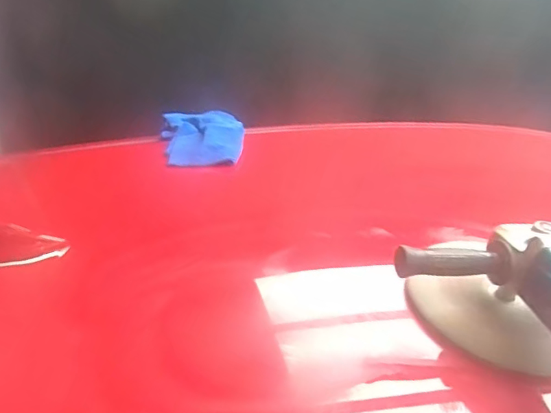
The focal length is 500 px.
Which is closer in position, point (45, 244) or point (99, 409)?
point (99, 409)

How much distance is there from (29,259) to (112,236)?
0.122 metres

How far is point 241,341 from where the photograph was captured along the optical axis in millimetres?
612

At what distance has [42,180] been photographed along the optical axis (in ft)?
2.796

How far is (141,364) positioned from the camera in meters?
0.553

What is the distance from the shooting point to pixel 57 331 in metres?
0.584

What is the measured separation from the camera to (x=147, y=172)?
97.5 cm

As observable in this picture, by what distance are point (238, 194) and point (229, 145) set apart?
0.609 ft

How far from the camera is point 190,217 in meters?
0.810

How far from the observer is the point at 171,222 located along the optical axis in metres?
0.789

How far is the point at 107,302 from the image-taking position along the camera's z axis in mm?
630

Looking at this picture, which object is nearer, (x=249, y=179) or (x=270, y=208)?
(x=270, y=208)

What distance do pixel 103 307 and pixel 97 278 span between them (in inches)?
2.21

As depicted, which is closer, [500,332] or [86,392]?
[86,392]

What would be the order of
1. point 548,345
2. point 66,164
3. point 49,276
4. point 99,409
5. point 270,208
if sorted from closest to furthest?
point 99,409, point 548,345, point 49,276, point 270,208, point 66,164

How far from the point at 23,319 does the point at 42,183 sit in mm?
316

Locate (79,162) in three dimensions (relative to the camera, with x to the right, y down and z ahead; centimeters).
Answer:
(-39.5, -8.8, 97.6)

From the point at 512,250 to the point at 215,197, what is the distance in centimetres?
48.8

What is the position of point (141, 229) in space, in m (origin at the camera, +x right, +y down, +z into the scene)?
(-0.208, 0.036, 0.756)

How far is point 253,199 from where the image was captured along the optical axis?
894mm

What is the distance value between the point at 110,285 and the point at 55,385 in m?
0.160

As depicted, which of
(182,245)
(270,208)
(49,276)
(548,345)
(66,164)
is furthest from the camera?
(66,164)

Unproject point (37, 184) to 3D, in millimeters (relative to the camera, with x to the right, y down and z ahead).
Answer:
(-408, -37, 822)
